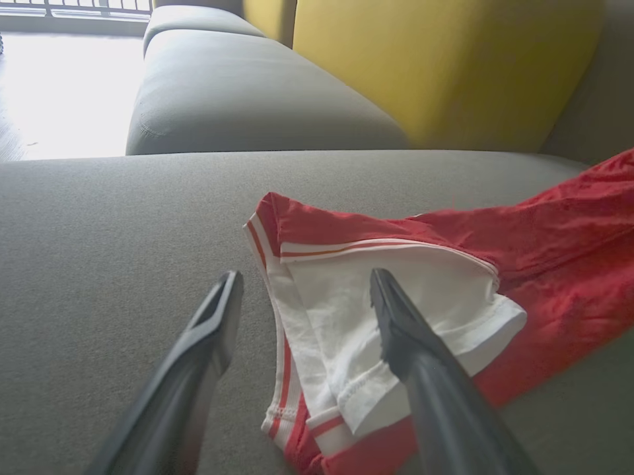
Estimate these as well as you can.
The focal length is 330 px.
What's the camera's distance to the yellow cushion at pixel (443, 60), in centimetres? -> ~66.0 centimetres.
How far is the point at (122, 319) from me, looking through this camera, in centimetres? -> ~19.6 centimetres.
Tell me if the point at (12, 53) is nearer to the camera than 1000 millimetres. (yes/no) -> No.
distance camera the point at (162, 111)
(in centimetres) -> ~57.4 centimetres.
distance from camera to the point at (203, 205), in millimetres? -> ~298 millimetres.
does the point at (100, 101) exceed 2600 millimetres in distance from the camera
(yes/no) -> No.
